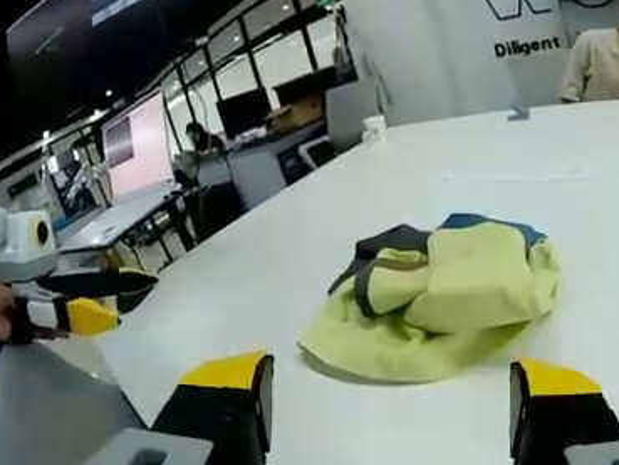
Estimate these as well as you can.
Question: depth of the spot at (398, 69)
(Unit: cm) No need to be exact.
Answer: roughly 253 cm

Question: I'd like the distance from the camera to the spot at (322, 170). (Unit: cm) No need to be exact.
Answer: roughly 102 cm

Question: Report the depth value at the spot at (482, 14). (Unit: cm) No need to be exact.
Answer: roughly 210 cm

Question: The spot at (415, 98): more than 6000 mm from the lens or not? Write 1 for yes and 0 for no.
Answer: 0

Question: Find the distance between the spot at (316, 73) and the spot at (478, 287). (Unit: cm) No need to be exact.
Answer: roughly 364 cm

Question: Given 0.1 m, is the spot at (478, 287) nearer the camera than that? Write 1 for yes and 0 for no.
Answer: 0

